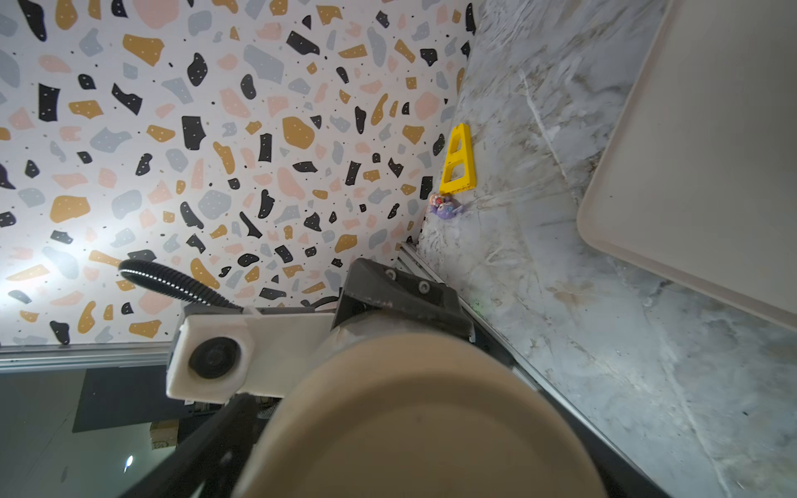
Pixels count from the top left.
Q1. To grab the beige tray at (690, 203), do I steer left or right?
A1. Right.

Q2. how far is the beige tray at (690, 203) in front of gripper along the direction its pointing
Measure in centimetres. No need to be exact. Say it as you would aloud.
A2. Eighteen centimetres.

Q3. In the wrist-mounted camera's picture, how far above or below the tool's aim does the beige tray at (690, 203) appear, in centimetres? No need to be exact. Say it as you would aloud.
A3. Up by one centimetre.

